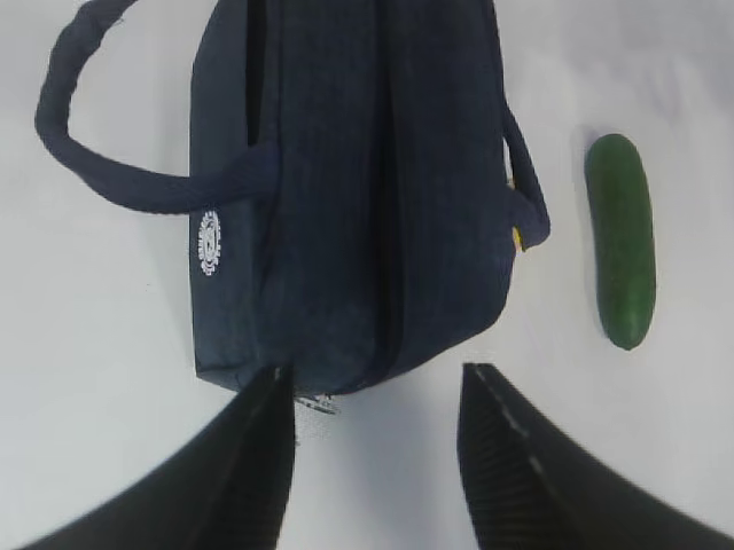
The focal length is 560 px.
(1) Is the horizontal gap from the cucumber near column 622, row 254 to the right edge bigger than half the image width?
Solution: No.
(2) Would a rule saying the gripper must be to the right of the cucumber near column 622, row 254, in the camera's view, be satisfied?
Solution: No.
